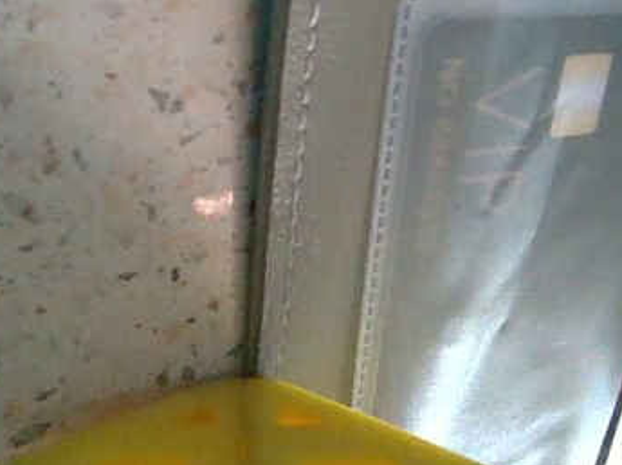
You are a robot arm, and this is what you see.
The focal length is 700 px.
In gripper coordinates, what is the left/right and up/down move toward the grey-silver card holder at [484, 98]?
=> 2.9 centimeters right, 4.0 centimeters up.
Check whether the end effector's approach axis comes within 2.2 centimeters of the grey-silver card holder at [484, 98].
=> No.
